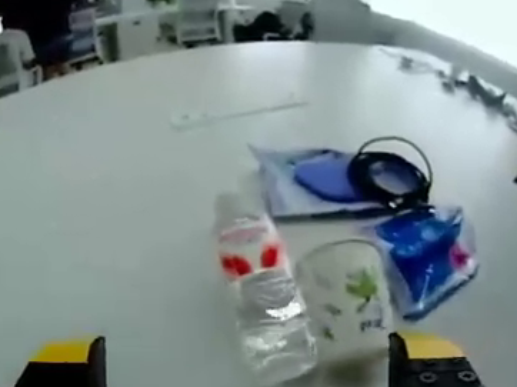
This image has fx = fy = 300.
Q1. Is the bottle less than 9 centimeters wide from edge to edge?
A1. Yes

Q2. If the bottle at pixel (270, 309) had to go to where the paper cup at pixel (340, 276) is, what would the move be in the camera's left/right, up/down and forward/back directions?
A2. 4.7 centimeters to the right; 2.0 centimeters up; 0.4 centimeters forward

